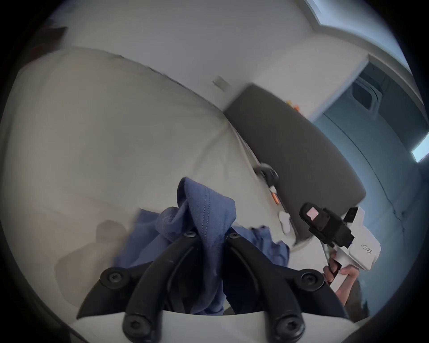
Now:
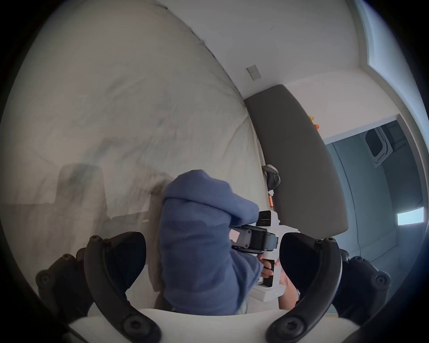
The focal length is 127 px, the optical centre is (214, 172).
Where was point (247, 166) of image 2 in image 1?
[228, 174]
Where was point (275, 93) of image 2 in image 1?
[249, 94]
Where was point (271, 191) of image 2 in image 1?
[272, 187]
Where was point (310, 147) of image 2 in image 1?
[297, 129]
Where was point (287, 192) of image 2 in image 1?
[289, 184]
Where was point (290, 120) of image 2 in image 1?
[270, 113]
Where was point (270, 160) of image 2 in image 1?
[262, 159]
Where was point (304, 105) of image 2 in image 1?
[278, 92]
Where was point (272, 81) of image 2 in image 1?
[243, 84]
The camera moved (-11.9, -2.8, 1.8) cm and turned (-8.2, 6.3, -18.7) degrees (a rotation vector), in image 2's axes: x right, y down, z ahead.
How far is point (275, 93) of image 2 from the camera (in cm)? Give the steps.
Match in image 1: (249, 94)
Lens distortion: too large to triangulate
Depth by eye ~ 105.1 cm
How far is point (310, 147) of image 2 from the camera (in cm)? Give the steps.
Match in image 1: (297, 129)
Lens distortion: too large to triangulate
Depth by eye ~ 72.3 cm
